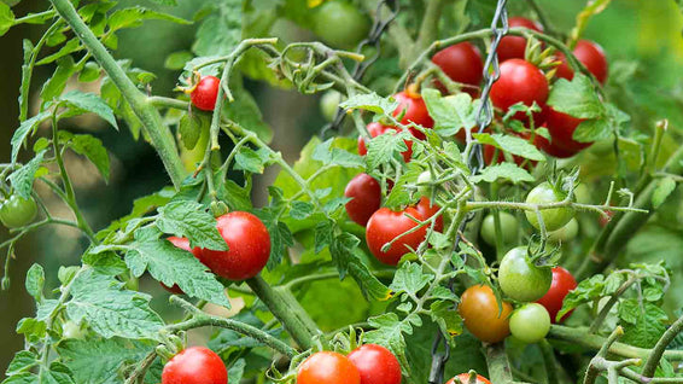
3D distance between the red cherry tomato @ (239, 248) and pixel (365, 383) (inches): 3.3
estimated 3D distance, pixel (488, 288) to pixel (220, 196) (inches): 4.7
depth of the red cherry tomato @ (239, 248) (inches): 28.1
